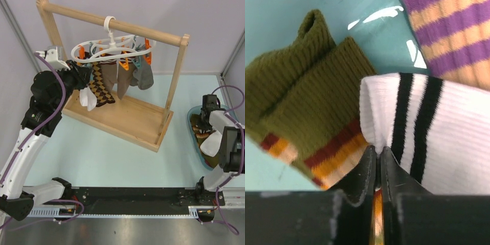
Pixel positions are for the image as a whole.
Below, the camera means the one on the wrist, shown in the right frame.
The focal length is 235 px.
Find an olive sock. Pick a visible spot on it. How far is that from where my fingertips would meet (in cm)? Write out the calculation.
Where the fingertips would meet: at (379, 151), depth: about 14.9 cm
Olive sock: at (300, 87), depth: about 12.7 cm
Ahead = object depth - fingertip depth = 12.7 - 14.9 = -2.2 cm
Right of the fingertips: about -4.2 cm
Down from the fingertips: about -3.7 cm
Total distance = sqrt(ahead^2 + right^2 + down^2) = sqrt((-2.2)^2 + (-4.2)^2 + (-3.7)^2) = 6.0 cm
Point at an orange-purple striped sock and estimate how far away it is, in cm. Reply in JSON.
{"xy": [486, 27], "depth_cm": 13.2}
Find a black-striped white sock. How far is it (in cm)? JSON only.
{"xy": [474, 146], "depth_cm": 14.0}
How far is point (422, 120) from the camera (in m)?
0.141
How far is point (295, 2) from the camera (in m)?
0.133
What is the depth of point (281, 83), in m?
0.119
